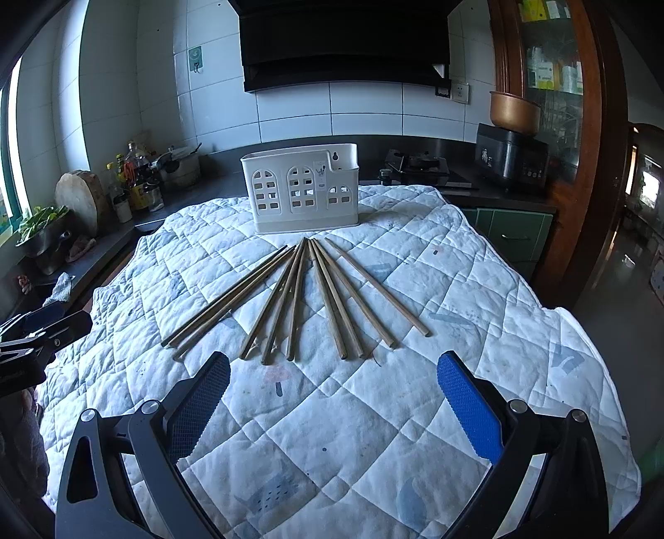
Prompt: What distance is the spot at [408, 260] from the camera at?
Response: About 36.3 cm

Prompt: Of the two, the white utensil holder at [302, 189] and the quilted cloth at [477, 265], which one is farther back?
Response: The white utensil holder

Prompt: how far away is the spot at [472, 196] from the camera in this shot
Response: About 67.4 cm

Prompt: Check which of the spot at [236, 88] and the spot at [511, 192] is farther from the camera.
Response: The spot at [236, 88]

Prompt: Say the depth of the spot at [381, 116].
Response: About 97.8 cm

